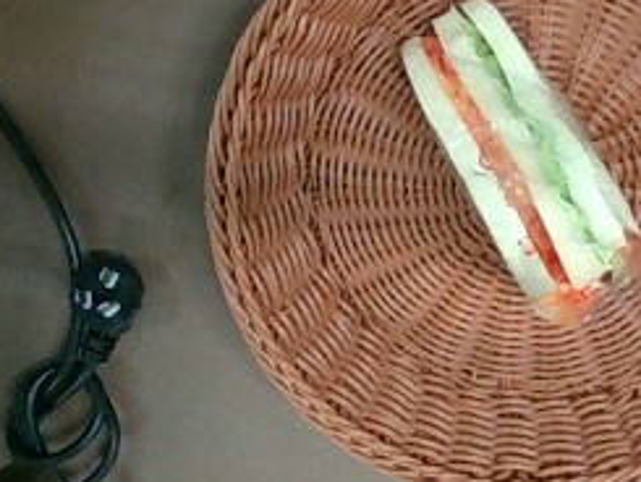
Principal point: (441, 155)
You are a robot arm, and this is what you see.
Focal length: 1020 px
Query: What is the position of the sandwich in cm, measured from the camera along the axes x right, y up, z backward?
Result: (4.2, -2.0, -38.6)
